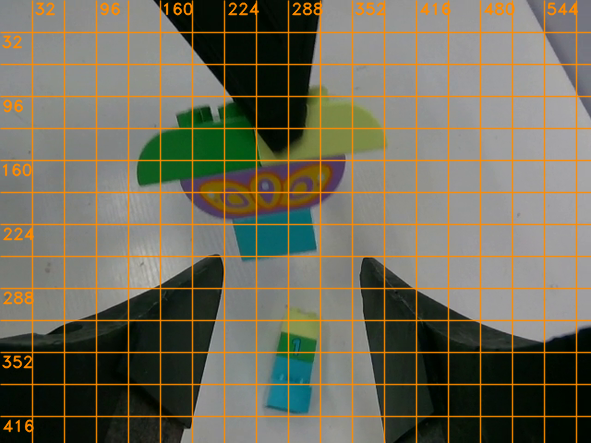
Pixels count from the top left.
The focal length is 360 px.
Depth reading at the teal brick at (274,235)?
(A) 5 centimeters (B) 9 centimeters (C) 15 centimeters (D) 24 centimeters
(C)
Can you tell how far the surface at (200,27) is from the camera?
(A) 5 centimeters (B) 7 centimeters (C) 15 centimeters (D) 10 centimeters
(D)
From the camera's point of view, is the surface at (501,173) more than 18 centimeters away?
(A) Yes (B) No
(A)
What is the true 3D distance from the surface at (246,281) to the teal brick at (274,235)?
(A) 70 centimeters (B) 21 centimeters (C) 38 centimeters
(B)
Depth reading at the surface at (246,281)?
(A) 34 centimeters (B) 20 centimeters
(A)
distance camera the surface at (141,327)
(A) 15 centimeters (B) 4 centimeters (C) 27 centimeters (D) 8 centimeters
(D)
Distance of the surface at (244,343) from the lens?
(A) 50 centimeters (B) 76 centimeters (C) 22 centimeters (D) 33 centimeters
(D)
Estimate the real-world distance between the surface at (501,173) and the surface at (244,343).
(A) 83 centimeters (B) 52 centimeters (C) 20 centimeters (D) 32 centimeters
(D)
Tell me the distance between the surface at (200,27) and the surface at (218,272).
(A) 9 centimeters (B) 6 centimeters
(A)
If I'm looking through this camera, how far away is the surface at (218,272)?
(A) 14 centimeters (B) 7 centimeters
(A)
